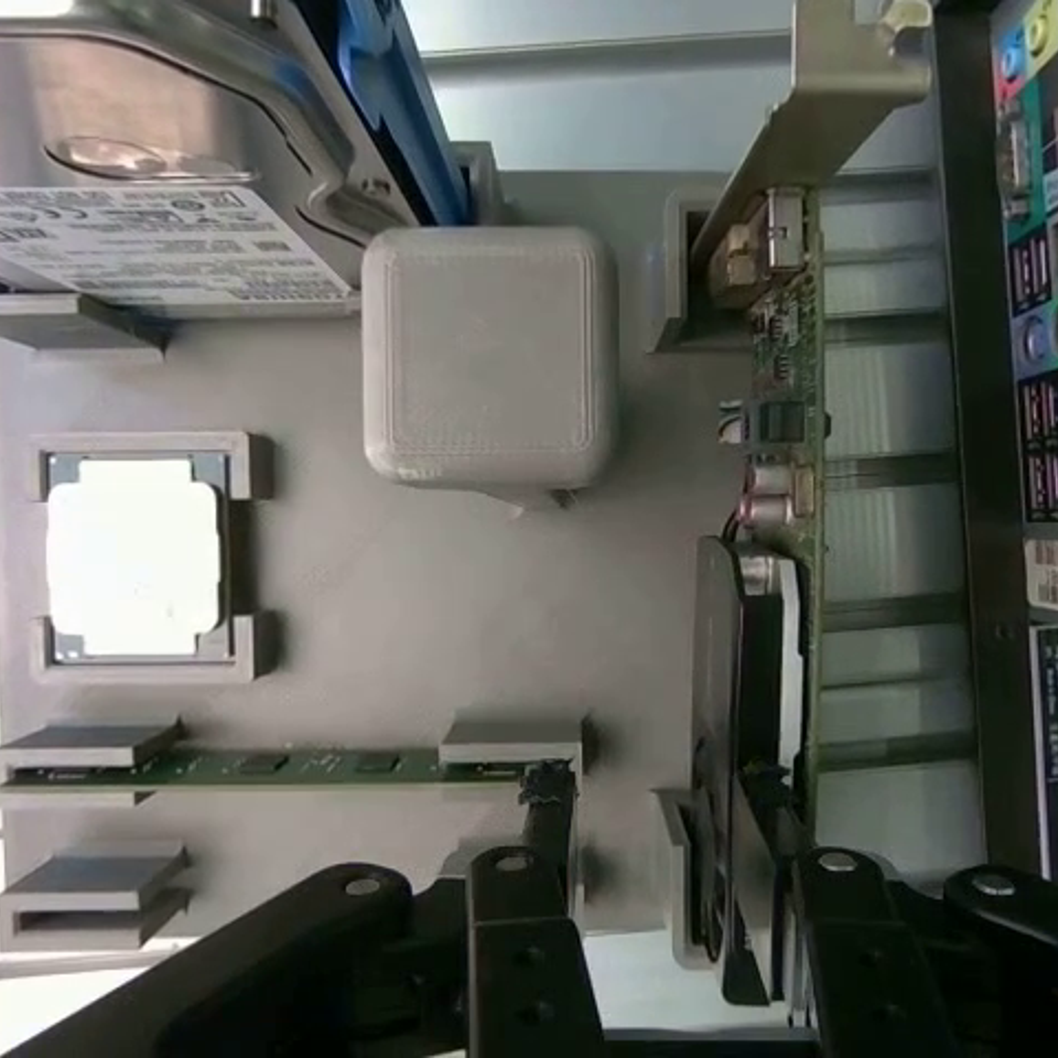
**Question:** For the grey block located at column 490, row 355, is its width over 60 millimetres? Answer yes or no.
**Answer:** No

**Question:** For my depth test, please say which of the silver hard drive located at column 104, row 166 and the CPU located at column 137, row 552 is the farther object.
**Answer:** It would be the CPU.

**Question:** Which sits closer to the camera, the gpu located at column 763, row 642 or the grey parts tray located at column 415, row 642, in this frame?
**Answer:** The nearer one is the gpu.

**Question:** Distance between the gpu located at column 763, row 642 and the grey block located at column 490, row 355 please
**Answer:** Looks like 87 millimetres.

